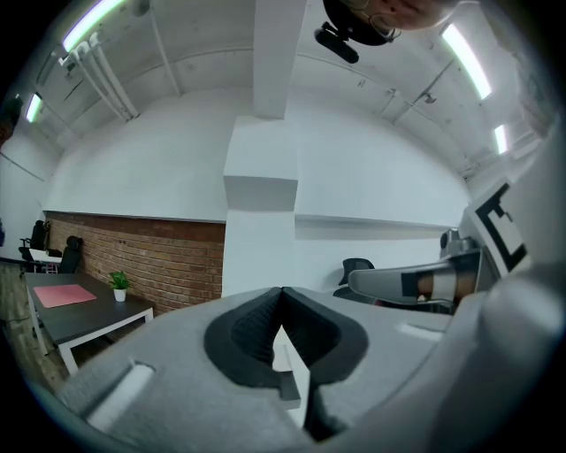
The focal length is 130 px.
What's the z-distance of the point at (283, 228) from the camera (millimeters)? 793mm.
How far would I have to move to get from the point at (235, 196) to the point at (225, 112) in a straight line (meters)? 1.037m.
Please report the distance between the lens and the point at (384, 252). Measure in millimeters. 1067mm.
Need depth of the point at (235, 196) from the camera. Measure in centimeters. 73.2cm.
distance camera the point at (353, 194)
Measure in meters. 0.950m.
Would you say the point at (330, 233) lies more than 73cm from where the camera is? Yes.
